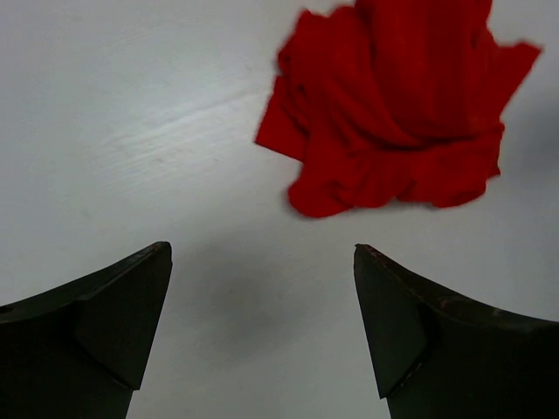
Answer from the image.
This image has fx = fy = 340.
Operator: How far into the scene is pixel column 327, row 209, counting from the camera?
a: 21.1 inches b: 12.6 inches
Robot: b
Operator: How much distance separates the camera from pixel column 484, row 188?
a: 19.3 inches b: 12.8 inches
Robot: b
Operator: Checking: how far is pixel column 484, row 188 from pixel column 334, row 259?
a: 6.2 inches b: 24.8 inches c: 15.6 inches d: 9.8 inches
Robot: a
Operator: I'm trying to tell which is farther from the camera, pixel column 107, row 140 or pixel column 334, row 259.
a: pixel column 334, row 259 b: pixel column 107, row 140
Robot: a
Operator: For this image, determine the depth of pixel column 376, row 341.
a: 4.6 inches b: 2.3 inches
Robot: a
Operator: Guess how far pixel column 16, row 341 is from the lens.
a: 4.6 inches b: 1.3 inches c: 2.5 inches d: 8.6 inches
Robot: c
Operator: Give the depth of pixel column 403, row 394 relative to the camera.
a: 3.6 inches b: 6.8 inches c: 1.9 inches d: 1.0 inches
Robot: a
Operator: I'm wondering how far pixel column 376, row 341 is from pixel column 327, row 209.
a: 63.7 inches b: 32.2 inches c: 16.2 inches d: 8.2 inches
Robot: d
